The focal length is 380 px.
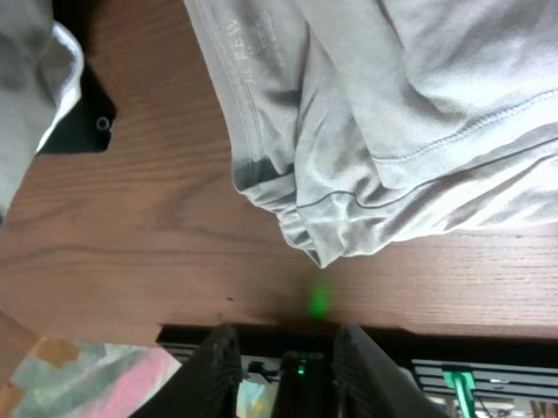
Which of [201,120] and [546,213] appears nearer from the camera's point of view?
[546,213]

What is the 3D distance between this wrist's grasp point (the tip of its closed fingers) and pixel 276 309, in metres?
0.275

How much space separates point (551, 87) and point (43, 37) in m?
0.200

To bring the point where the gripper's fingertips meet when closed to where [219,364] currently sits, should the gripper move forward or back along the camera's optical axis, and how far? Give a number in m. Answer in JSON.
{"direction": "back", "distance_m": 0.020}

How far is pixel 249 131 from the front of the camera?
0.210 m

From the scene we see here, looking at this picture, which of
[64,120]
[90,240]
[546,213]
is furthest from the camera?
[90,240]

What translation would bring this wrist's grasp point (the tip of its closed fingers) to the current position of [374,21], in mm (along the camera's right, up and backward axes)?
(35, 104, -44)

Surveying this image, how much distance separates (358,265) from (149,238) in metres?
0.182

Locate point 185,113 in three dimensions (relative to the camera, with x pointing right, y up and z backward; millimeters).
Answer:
(-55, 56, -223)

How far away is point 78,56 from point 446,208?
194 millimetres

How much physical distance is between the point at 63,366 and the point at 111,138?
606 mm

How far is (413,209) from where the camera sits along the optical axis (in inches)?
7.99

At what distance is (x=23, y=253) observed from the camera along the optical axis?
434 millimetres

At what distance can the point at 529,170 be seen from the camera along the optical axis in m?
0.167

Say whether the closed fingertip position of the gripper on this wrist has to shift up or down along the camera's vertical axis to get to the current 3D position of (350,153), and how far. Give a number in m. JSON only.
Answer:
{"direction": "up", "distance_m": 0.062}

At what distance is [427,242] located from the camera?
9.57 inches

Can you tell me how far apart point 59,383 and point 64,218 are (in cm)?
47.9

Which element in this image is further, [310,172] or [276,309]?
[276,309]

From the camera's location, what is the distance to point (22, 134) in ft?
0.573

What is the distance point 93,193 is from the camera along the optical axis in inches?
12.19

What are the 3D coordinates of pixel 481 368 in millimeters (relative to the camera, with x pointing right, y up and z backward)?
(165, -130, -301)

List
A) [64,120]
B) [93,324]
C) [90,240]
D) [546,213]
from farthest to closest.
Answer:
[93,324] → [90,240] → [64,120] → [546,213]

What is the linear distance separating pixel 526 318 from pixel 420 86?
218 millimetres

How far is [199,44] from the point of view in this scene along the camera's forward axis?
0.189m

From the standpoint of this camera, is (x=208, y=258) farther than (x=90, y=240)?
No

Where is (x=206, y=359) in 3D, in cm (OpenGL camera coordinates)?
(-1.4, -2.9, -7.3)

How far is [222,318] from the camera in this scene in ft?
1.350
